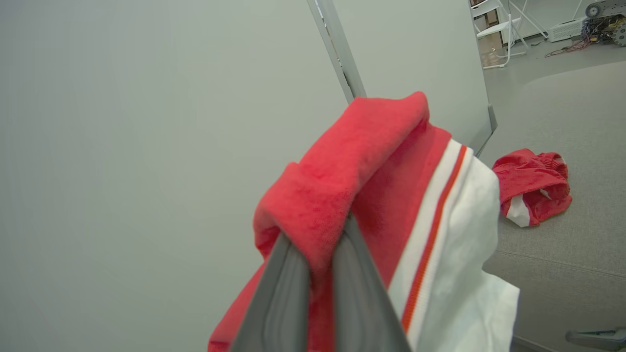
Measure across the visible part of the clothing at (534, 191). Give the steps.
Actual span ≈ 14.6 cm
Endpoints: (526, 149), (540, 221)
Span in pixels = √((540 − 526)² + (221 − 149)²) = 73 px
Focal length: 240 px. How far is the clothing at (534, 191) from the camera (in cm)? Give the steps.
Depth = focal length × actual span ÷ span in pixels = 240 × 14.6 ÷ 73 = 48.0 cm
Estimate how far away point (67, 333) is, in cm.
33.4
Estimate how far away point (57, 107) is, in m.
0.321
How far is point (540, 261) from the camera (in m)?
0.401
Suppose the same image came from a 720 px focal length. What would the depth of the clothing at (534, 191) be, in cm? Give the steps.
Depth = focal length × actual span ÷ span in pixels = 720 × 14.6 ÷ 73 = 144.0 cm
